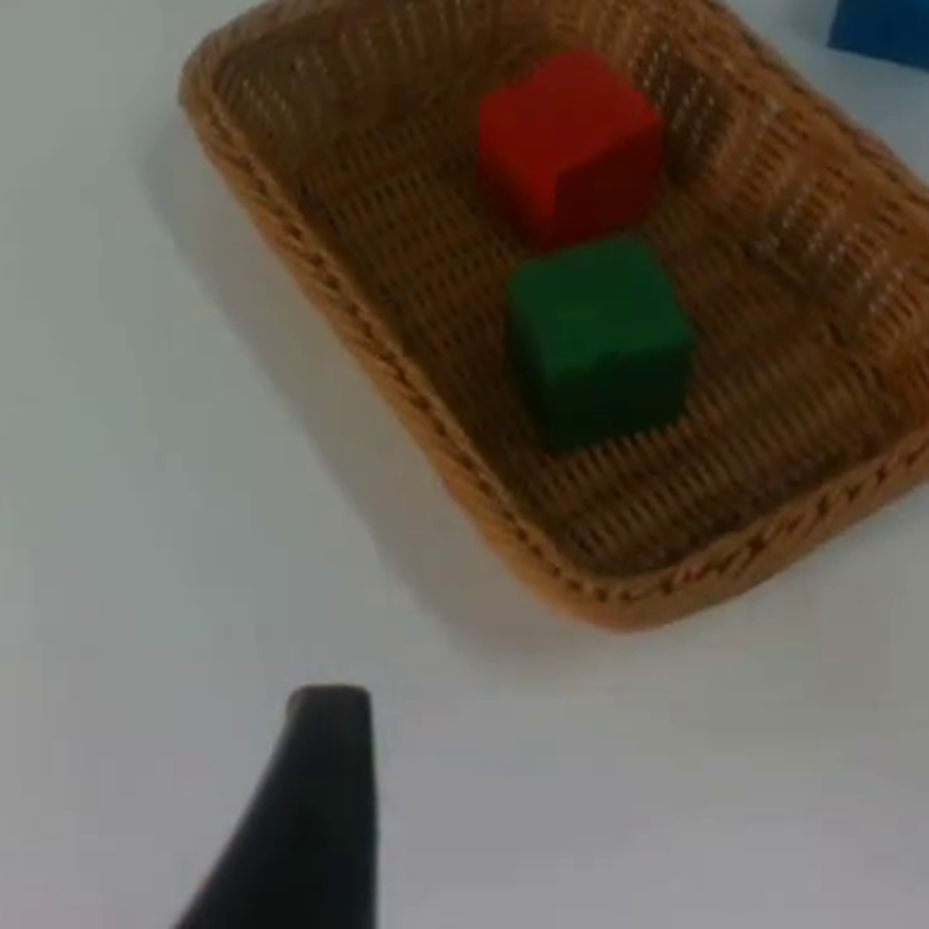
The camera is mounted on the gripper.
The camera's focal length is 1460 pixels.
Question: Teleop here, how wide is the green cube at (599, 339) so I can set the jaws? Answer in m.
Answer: 0.06

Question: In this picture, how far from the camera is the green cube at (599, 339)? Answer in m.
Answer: 0.48

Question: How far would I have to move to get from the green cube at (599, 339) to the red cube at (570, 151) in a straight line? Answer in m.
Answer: 0.08

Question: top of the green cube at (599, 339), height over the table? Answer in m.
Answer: 0.06

